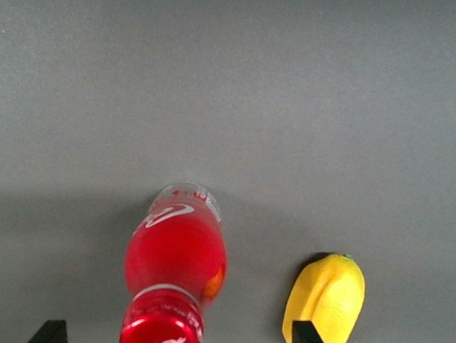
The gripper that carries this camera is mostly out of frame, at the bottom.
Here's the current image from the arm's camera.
**Give the distance from the end effector fingertips to the coke bottle. Give it in centimeters. Just the number.**
2.9

